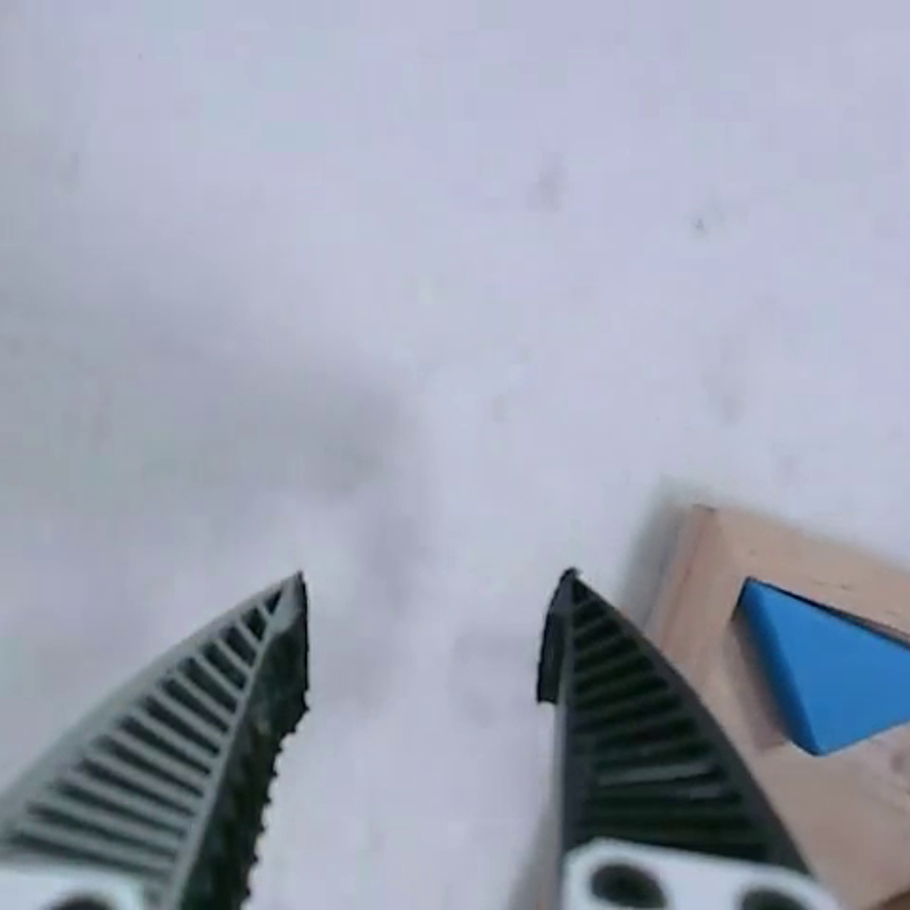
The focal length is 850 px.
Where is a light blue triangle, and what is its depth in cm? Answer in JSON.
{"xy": [846, 683], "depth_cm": 14.7}
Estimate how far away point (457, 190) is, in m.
0.153
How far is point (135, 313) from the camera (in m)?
0.151
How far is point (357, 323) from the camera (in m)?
0.153
